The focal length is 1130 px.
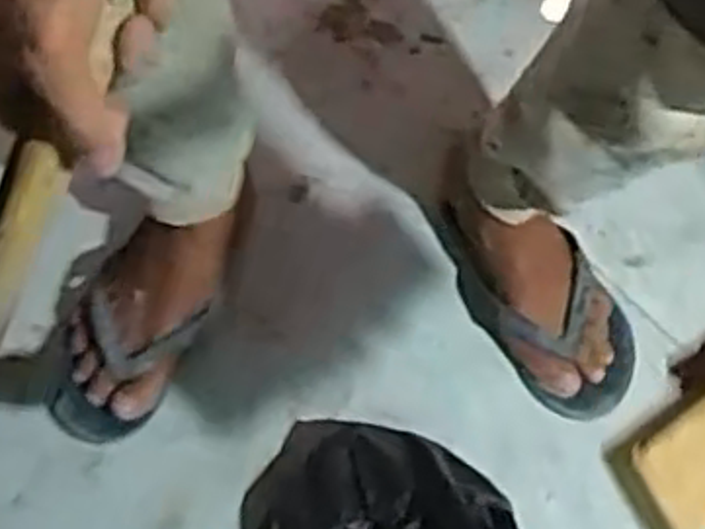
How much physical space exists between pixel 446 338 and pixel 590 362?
126 millimetres

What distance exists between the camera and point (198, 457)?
0.935m

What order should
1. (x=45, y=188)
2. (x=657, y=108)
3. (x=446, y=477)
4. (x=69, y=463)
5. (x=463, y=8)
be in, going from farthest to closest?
(x=463, y=8)
(x=69, y=463)
(x=446, y=477)
(x=657, y=108)
(x=45, y=188)

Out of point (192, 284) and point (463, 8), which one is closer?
point (192, 284)

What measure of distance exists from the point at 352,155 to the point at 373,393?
0.770 ft

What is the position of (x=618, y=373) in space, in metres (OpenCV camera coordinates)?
(0.227, 0.095, 0.979)

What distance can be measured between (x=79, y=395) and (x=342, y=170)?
0.324 metres

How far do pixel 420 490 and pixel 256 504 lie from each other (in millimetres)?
150

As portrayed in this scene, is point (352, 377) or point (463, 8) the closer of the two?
point (352, 377)

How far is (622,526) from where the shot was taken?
94.6 centimetres

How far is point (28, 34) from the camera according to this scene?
414 millimetres

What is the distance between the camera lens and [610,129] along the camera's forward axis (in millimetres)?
742

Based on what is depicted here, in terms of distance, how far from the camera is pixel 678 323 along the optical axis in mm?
1042

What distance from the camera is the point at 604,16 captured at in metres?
0.683

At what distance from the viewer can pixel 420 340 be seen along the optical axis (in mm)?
1003

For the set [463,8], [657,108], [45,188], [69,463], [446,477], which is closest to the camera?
[45,188]

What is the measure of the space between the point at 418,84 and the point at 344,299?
0.228 metres

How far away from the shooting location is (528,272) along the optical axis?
0.977 m

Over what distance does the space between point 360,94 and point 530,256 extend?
24.3cm

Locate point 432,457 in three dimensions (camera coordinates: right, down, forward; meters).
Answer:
(0.061, 0.150, 0.868)

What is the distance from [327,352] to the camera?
997 millimetres

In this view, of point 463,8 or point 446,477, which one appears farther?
point 463,8

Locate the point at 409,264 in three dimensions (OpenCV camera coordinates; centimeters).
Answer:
(5.1, 0.1, 103.6)
